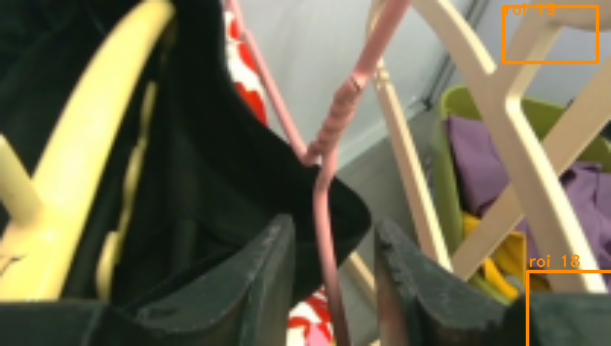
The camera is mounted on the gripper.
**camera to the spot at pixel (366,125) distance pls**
0.792 meters.

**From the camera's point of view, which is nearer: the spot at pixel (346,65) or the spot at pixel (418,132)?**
The spot at pixel (346,65).

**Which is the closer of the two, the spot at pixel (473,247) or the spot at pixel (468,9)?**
The spot at pixel (473,247).

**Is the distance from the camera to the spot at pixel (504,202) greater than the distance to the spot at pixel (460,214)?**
No.

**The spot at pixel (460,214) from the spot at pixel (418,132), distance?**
0.359 meters.

